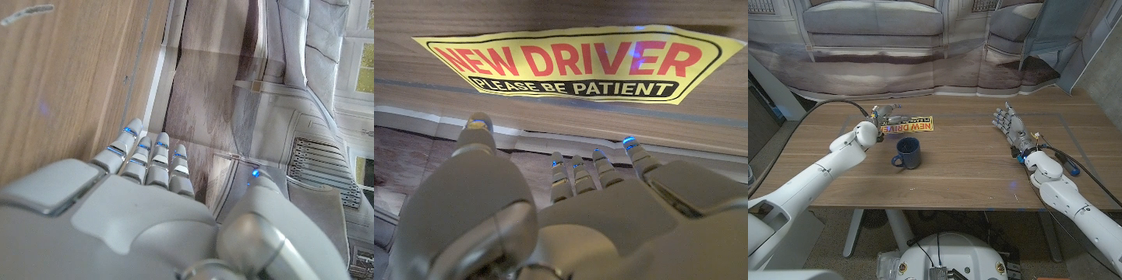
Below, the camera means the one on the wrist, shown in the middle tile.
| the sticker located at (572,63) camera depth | 16.3 cm. |
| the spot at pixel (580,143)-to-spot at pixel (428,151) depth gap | 6.4 cm. |
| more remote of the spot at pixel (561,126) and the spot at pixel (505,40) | The spot at pixel (561,126). |
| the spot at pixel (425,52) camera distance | 19.2 cm. |
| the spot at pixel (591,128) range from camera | 32.8 cm. |
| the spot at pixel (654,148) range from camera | 35.1 cm. |
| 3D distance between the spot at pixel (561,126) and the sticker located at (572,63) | 19.6 cm. |
